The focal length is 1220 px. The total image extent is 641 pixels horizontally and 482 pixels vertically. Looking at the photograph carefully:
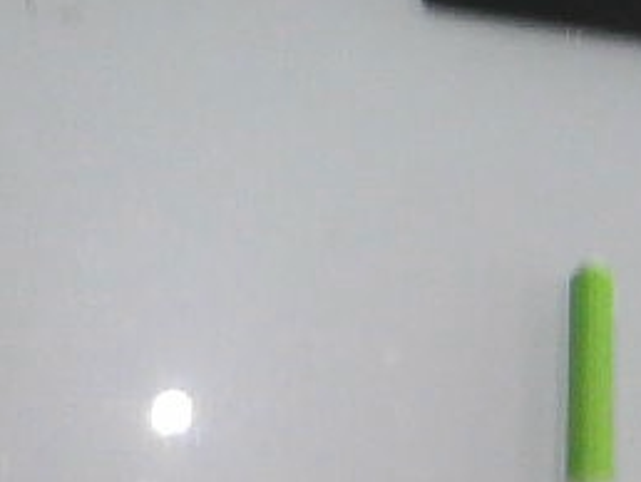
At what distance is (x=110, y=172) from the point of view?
0.49 meters

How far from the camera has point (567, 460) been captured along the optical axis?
399 millimetres

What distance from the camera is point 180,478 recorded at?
39.9 centimetres

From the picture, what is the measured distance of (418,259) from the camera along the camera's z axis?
459 mm

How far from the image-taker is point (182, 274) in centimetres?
45.5

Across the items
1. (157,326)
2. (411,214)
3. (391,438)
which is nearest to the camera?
(391,438)

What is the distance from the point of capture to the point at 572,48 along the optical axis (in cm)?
53.8

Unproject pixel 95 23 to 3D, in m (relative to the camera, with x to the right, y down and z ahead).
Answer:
(-0.099, -0.096, 0.550)

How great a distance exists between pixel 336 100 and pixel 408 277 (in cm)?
10.0

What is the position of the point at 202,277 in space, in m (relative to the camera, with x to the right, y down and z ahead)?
(-0.043, 0.013, 0.454)

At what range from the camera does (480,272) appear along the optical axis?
45.4 cm

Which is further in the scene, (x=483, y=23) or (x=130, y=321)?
(x=483, y=23)

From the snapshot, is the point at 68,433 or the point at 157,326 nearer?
the point at 68,433

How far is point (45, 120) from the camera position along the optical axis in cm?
50.9

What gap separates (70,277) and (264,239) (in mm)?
72

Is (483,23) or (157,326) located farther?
(483,23)

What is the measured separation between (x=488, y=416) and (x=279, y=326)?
0.269 feet

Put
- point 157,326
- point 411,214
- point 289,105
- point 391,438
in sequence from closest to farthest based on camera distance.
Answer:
point 391,438
point 157,326
point 411,214
point 289,105

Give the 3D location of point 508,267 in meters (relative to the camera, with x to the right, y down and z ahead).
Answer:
(0.071, 0.010, 0.456)

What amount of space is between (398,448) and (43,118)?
21.2 cm

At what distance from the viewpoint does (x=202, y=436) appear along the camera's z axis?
0.41 metres

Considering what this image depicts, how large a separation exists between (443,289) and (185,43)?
6.82 inches

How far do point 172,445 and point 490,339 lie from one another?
118 mm
